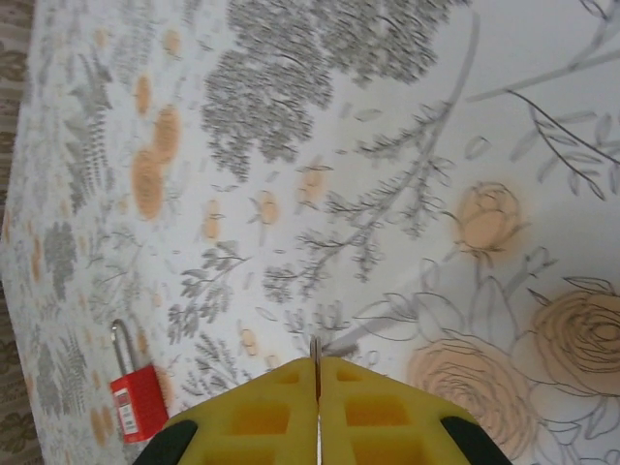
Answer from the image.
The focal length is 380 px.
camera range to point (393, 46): 11.9cm
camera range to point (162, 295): 24.9cm
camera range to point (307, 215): 15.2cm
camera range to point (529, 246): 9.9cm
